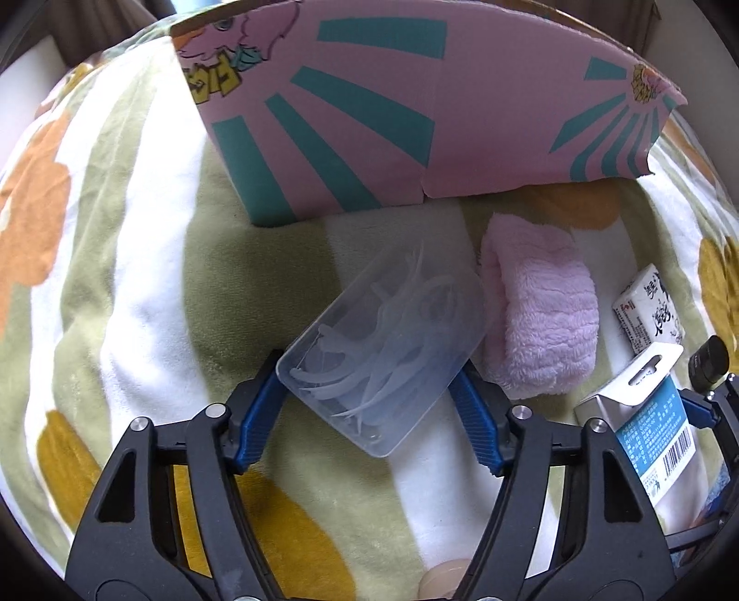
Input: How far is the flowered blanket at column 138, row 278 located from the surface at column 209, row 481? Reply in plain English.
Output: About 0.14 metres, straight-line.
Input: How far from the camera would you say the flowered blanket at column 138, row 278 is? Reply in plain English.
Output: The camera is 0.13 metres from the flowered blanket at column 138, row 278.
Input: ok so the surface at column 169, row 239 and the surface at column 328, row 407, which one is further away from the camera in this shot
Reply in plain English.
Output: The surface at column 169, row 239, by depth.
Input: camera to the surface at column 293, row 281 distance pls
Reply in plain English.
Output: Approximately 0.13 metres.
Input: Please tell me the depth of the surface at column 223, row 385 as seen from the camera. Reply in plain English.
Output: It's roughly 0.11 metres from the lens.
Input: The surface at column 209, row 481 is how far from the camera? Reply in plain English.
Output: Roughly 0.05 metres from the viewpoint.
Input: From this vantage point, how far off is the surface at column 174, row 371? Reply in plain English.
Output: The depth is 0.11 metres.
